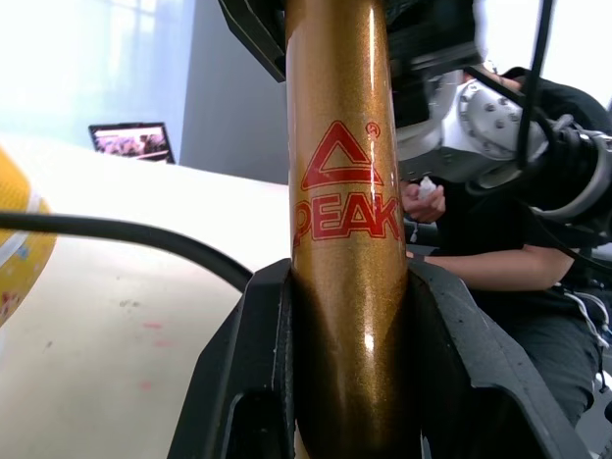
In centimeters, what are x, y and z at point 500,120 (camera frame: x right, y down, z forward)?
(12.0, -6.7, 23.4)

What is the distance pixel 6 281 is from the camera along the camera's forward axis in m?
0.155

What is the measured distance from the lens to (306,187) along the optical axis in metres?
0.083

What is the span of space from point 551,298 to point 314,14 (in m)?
1.016

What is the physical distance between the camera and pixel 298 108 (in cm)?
8.9

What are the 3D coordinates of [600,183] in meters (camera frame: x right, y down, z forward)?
(0.192, -0.030, 0.246)

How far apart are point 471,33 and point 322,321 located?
11.3cm

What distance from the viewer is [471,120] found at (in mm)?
232

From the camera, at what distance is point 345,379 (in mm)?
69

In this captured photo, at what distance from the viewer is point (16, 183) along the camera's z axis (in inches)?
7.48

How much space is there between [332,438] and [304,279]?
1.17 inches

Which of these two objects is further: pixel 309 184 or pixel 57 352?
pixel 57 352

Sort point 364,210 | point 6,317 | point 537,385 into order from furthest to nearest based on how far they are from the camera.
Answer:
point 6,317 → point 364,210 → point 537,385

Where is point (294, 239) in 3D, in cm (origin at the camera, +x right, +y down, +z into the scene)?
(-0.2, 0.2, 8.4)

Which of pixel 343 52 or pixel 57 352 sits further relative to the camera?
pixel 57 352

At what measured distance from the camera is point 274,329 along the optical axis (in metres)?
0.066

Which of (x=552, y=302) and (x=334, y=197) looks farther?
(x=552, y=302)

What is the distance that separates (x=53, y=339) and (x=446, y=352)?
221 mm

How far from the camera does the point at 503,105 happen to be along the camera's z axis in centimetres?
23.3

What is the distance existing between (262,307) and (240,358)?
13 mm

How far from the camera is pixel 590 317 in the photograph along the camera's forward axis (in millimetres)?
902

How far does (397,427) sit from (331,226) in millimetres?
39

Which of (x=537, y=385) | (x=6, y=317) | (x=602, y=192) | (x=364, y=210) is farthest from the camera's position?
(x=602, y=192)
